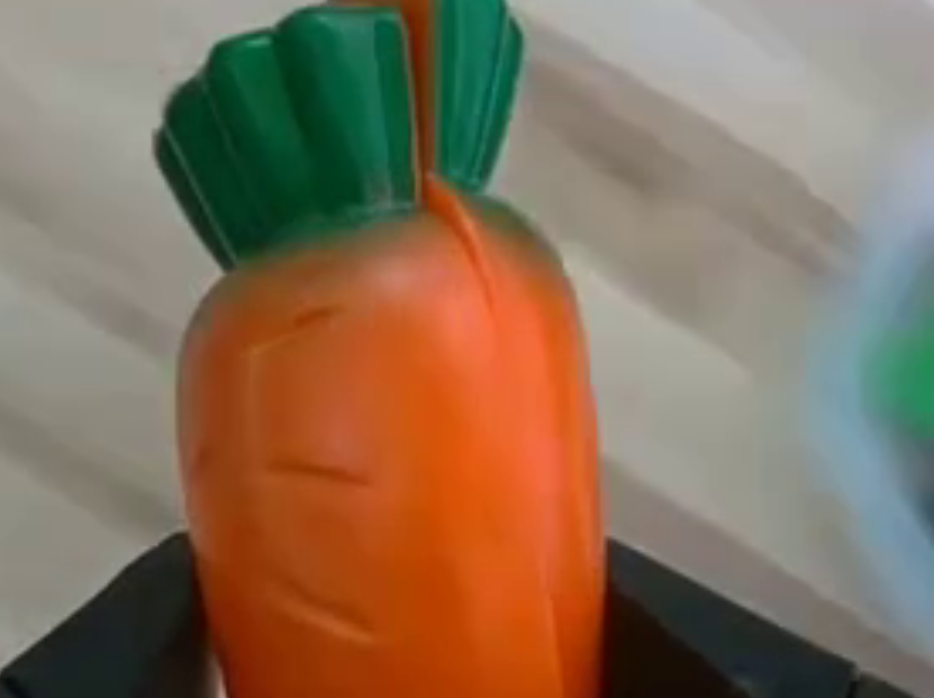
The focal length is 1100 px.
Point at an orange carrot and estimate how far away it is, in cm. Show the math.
Location: (382, 382)
Endpoints: (191, 515), (593, 470)
Size in pixels = √((593 − 191)² + (515 − 470)²) = 405 px
Physical size ≈ 3.2 cm
Distance = focal length × physical size ÷ size in pixels = 1100 × 3.2 ÷ 405 = 8.7 cm
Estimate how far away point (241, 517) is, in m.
0.085
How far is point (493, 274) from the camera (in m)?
0.083
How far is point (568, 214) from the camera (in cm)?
32.3
